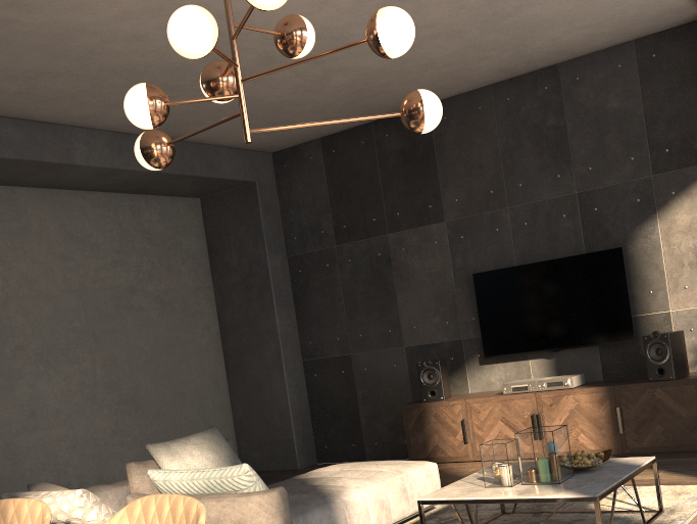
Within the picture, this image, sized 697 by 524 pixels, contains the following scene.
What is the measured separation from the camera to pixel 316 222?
8.60m

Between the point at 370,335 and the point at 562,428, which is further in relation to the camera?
the point at 370,335

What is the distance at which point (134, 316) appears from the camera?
8041mm

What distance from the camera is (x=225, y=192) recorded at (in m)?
8.85

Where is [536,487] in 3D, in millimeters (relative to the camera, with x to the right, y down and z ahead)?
(912, 1091, 4294)

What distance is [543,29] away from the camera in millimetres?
6368

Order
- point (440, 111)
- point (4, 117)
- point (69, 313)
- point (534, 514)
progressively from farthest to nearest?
point (69, 313), point (4, 117), point (534, 514), point (440, 111)

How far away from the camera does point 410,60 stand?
260 inches

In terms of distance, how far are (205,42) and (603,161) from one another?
174 inches

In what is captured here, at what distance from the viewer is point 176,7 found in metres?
5.00

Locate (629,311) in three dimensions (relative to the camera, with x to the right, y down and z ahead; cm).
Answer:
(213, 37, 687)

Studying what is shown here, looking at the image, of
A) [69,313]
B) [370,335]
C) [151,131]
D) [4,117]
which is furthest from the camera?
[370,335]

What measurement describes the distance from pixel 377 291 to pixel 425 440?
1531 millimetres

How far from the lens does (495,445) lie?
4.45 meters

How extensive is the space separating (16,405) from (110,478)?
109cm

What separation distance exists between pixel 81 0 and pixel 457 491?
10.3 ft

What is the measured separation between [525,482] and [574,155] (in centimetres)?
350

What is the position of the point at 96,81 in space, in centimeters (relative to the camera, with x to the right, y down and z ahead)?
(-164, -116, 599)

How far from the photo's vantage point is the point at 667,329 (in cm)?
679

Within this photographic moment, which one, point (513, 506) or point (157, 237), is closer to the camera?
point (513, 506)

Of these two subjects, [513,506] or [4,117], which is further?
[4,117]

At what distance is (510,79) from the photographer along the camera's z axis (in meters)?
7.50

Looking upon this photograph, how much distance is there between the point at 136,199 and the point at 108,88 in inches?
88.6
